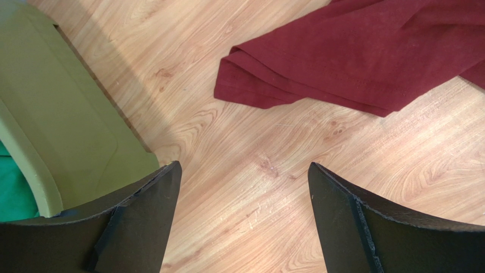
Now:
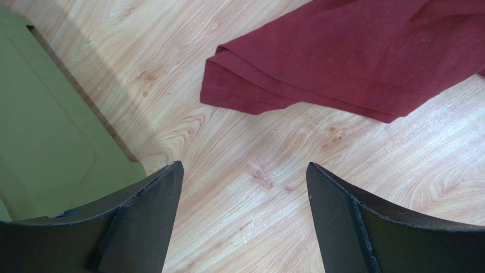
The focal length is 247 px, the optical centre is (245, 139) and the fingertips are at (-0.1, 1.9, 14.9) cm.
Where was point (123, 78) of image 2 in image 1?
[141, 75]
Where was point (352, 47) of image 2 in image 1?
[353, 50]
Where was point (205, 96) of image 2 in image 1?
[218, 92]
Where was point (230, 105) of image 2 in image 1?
[241, 100]
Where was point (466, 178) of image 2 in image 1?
[451, 167]
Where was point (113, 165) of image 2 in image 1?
[132, 153]
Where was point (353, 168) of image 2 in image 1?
[352, 158]
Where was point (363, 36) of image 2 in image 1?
[362, 40]
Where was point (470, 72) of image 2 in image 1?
[453, 74]
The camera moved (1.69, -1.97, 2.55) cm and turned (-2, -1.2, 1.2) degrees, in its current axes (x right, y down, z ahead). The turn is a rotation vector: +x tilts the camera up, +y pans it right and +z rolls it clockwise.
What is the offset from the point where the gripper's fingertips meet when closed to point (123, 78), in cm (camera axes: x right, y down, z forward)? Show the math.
In image 1: (141, 75)
Lens distortion: small
Without the rotation = (141, 75) rotated by (2, 1.2, -1.2) degrees = (145, 68)
Parallax in x = 145 - 123 = 22 px
Pixels from centre = 145 - 245 = -100 px
Depth = (focal length × move right - pixels from centre × move ahead) / parallax = (247 × 1.69 - (-100) × 2.55) / 22 = (417.43 - (-255)) / 22 = 672.43 / 22 = 30.6 cm
Right of the camera = (x - centre x) × depth / focal length = (123 - 245) × 30.6 / 247 = -15.1 cm
Down from the camera = (y - centre y) × depth / focal length = (78 - 139) × 30.6 / 247 = -7.6 cm
Offset = (right, down, depth) - fingertips = (-15.1, -7.6, 30.6) - (-0.1, 1.9, 14.9) = (-15.0, -9.5, 15.7) cm
If I closed now, would that point be between the fingertips? no
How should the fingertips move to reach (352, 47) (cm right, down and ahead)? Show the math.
In image 1: (353, 50)
Lens distortion: small
Without the rotation = (353, 50) rotated by (2, 1.2, -1.2) degrees = (359, 37)
Parallax in y = 37 - 47 = -10 px
Pixels from centre = 37 - 139 = -102 px
Depth = (focal length × move down - pixels from centre × move ahead) / parallax = (247 × (-1.97) - (-102) × 2.55) / (-10) = (-486.59 - (-260.1)) / (-10) = -226.49 / (-10) = 22.6 cm
Right of the camera = (x - centre x) × depth / focal length = (352 - 245) × 22.6 / 247 = 9.8 cm
Down from the camera = (y - centre y) × depth / focal length = (47 - 139) × 22.6 / 247 = -8.4 cm
Offset = (right, down, depth) - fingertips = (9.8, -8.4, 22.6) - (-0.1, 1.9, 14.9) = (9.9, -10.3, 7.7) cm
If I closed now, would that point be between the fingertips? no
